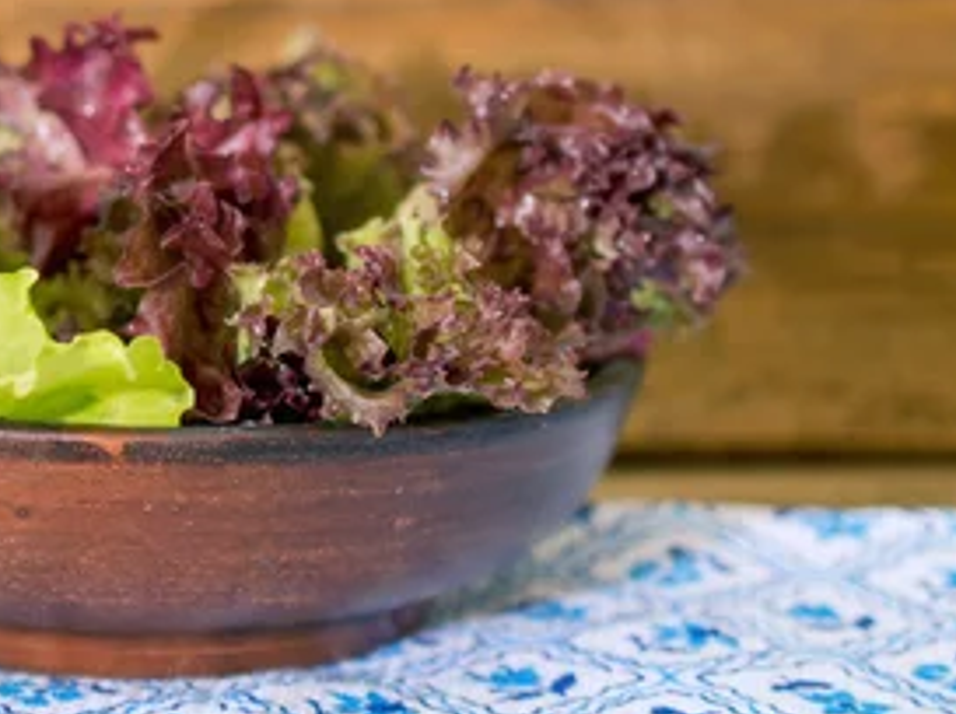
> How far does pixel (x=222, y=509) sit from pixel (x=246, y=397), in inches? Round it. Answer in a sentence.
From pixel (x=246, y=397) to pixel (x=222, y=509) it is 1 inch.
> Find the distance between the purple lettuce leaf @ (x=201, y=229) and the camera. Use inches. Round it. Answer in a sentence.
From the lens, the purple lettuce leaf @ (x=201, y=229) is about 30 inches away.
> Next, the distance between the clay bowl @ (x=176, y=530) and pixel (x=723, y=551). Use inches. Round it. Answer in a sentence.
In the real scene, the clay bowl @ (x=176, y=530) and pixel (x=723, y=551) are separated by 9 inches, point to point.
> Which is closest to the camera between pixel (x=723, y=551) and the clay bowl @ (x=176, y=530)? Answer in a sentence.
Of the clay bowl @ (x=176, y=530) and pixel (x=723, y=551), the one nearer the lens is the clay bowl @ (x=176, y=530).
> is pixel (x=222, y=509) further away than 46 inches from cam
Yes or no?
No.
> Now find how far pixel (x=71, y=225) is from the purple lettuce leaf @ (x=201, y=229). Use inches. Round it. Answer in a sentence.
The purple lettuce leaf @ (x=201, y=229) and pixel (x=71, y=225) sit about 2 inches from each other.
